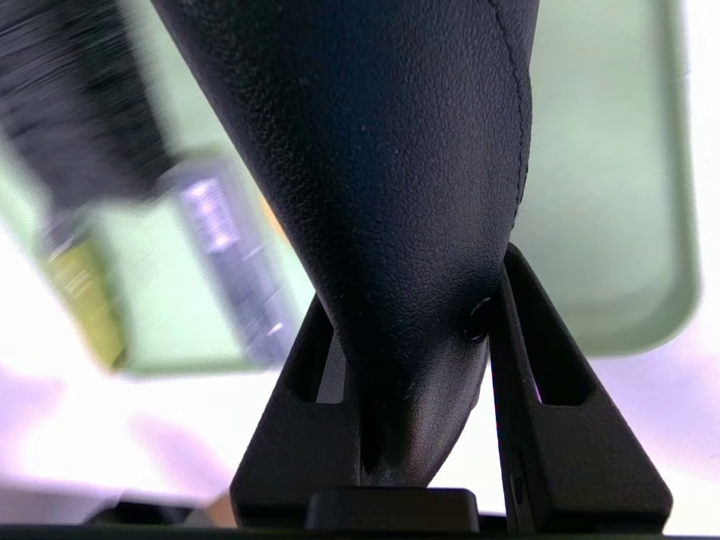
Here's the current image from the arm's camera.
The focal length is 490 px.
(1) I want the one farther from the camera, pixel column 31, row 169 or pixel column 121, row 394.
Solution: pixel column 121, row 394
(2) So is pixel column 2, row 46 further from the camera than 20 inches, would you say?
Solution: no
(3) closest to cam between pixel column 152, row 326 and pixel column 188, row 85?
Solution: pixel column 188, row 85
(4) What's the range from the camera to pixel column 570, row 154?
Solution: 7.4 inches
(5) Depth estimate for pixel column 697, row 398, please.
Solution: 8.7 inches
